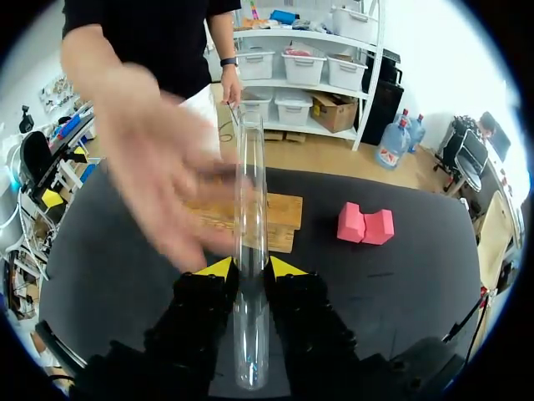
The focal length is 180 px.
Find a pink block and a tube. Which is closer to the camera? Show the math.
Pink block: at (351, 225), depth ≈ 21.1 cm
Tube: at (251, 252), depth ≈ 9.9 cm
Compare the depths: 9.9 < 21.1
Answer: tube
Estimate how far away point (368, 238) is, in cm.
21.8
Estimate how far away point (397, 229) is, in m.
0.231
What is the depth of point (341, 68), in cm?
88.4
